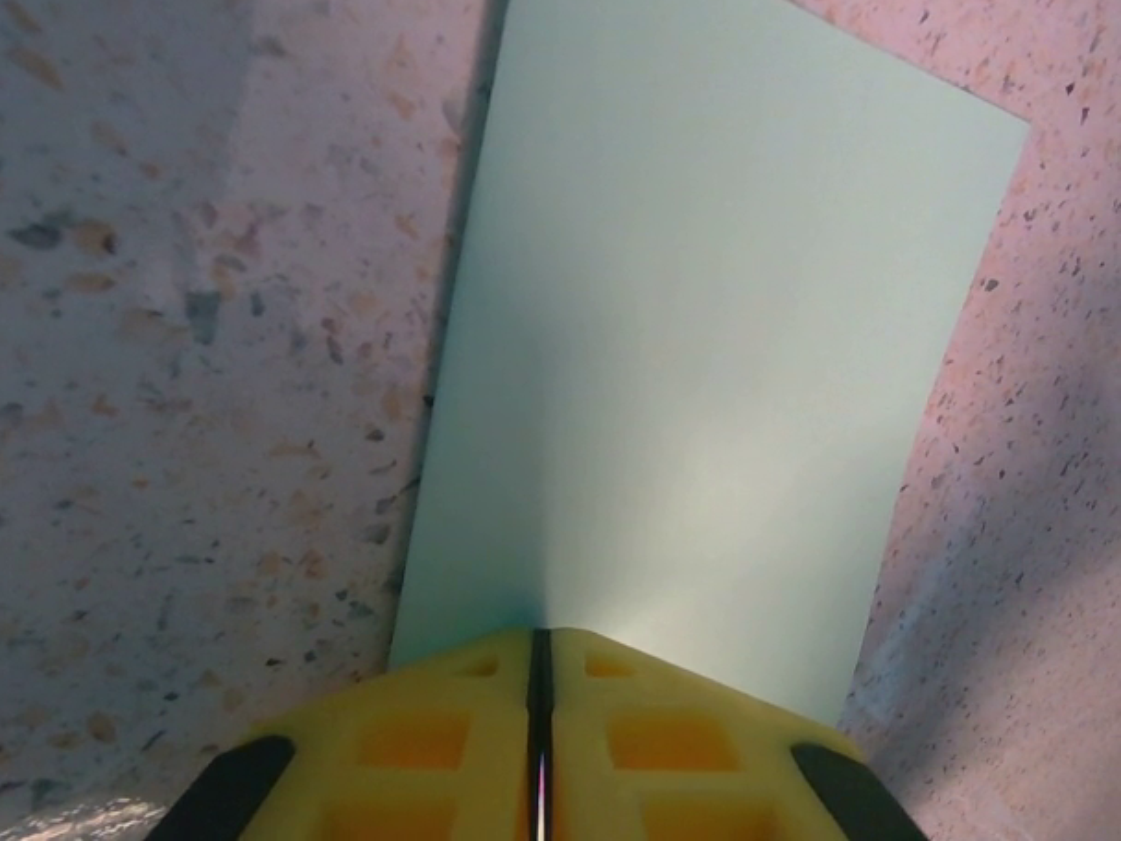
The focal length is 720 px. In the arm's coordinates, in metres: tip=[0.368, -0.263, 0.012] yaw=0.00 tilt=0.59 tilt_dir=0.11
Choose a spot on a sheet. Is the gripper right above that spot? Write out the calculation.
Sheet: at (716, 362)
Where the gripper would land: (533, 653)
Offset right in the image ≈ 0.028 m
Offset up in the image ≈ 0.035 m
Image right, in the arm's axes = (cos(yaw), sin(yaw)) = (cos(0.00), sin(0.00)) = (1.000, 0.000)
Image up, in the arm's axes = (-sin(yaw), cos(yaw)) = (0.000, 1.000)
Move = offset right · image right + offset up · image up = 0.028 · (1.000, 0.000) + 0.035 · (0.000, 1.000) = (0.028, 0.035) m
New position = tip + move = (0.368, -0.263) + (0.028, 0.035) = (0.396, -0.228) m
Length of the move = √(0.028² + 0.035²) = 0.045 m
Lined up (within 0.02 m)? 0.045 ≥ 0.02, so no
